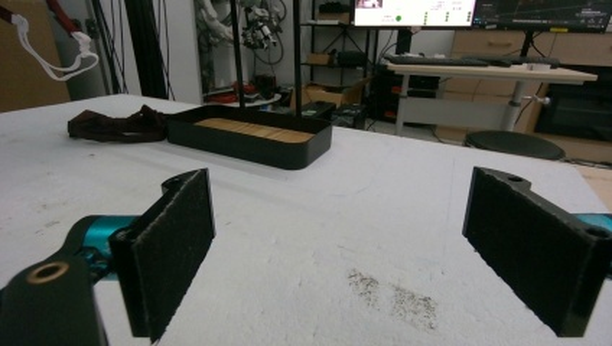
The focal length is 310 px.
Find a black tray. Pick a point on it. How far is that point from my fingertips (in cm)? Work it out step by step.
Where the fingertips would meet: at (330, 190), depth ≈ 11.2 cm
Black tray: at (279, 154), depth ≈ 32.2 cm
Ahead = object depth − fingertip depth = 32.2 − 11.2 = 21.0 cm
Right of the fingertips ≈ -3.6 cm
Down from the fingertips ≈ -2.4 cm
Distance = √(ahead² + right² + down²) = √(21.0² + (-3.6)² + (-2.4)²) = 21.4 cm
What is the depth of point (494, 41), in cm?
207.5
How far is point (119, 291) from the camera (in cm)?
17.4
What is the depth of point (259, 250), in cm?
20.8
